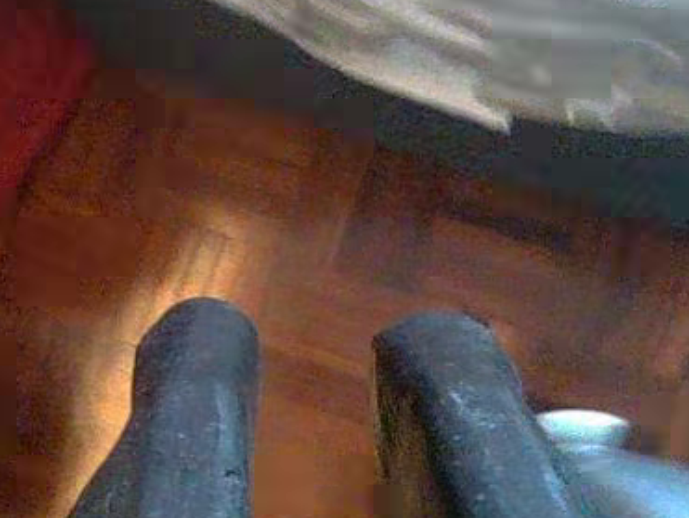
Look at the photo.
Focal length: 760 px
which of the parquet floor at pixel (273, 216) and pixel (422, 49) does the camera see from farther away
The parquet floor at pixel (273, 216).
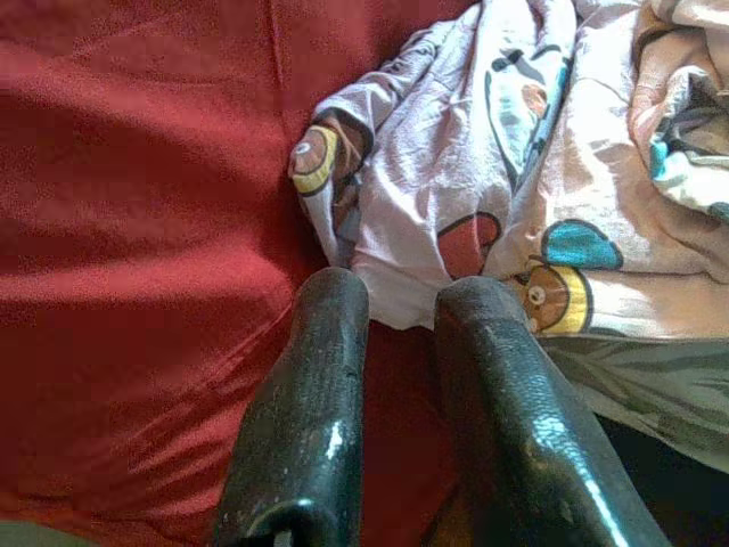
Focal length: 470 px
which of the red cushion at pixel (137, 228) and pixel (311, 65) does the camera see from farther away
Pixel (311, 65).
